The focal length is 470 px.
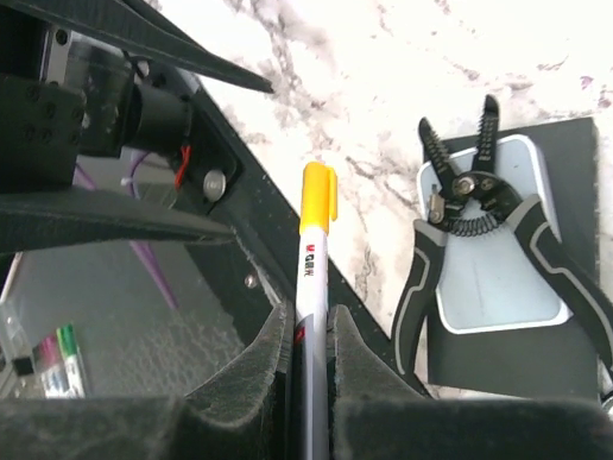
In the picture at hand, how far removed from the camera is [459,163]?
265 millimetres

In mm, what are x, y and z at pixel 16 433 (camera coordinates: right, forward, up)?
(-21, 34, -15)

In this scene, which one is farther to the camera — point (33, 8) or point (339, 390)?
point (33, 8)

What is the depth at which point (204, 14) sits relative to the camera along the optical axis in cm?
48.4

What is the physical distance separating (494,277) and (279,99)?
253 mm

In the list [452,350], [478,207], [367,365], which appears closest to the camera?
[367,365]

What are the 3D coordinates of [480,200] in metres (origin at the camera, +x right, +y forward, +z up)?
(0.095, 0.249, 0.016)

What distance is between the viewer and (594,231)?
0.240 m

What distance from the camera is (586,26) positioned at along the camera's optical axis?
0.267 meters

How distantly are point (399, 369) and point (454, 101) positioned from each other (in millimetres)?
183

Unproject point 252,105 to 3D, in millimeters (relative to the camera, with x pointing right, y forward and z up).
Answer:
(-49, 438, 114)

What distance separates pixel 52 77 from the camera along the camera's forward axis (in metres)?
0.190

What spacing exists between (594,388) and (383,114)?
0.229 metres

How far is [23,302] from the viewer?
0.734 m

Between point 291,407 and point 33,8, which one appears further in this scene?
point 33,8

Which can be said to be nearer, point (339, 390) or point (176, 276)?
point (339, 390)

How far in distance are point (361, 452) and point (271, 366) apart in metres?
0.065

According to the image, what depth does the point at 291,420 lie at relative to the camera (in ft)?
0.319

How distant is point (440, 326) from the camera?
28.8 cm

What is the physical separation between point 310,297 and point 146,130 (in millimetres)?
356

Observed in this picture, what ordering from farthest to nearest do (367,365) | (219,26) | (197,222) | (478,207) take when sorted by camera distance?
(219,26) → (478,207) → (197,222) → (367,365)

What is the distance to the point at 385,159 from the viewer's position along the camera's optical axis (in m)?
0.349

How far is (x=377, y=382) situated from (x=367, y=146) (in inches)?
11.54
